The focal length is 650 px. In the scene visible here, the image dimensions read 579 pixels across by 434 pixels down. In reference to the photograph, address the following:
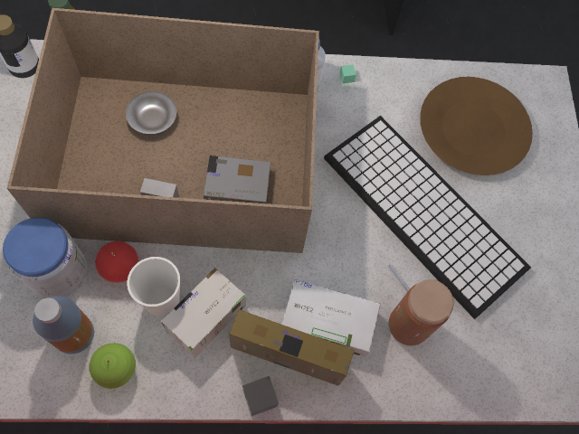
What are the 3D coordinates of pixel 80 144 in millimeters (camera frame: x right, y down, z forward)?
(-344, -120, 1072)

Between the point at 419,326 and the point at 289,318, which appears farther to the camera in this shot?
the point at 289,318

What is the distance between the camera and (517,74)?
1.185 metres

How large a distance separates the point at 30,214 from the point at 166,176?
0.724 feet

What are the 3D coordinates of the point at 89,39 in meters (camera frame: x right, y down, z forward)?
(-0.316, -0.281, 1.029)

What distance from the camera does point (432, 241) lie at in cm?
102.4

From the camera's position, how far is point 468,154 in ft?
3.630

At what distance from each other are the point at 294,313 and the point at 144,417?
0.837 feet

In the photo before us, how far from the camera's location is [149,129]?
108.5cm

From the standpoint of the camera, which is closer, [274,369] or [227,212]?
[227,212]

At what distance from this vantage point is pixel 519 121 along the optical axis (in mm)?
1128

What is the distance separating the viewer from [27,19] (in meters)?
2.155

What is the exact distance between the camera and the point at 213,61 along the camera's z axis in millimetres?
1062

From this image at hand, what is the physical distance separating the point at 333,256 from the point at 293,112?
270 millimetres

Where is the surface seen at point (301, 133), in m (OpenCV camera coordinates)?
(0.021, -0.143, 1.105)

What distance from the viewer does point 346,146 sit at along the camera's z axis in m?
1.083

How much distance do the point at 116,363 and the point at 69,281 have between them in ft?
0.465

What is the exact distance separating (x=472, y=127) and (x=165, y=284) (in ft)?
1.940

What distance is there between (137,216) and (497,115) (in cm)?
65.3

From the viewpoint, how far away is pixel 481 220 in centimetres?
104.7
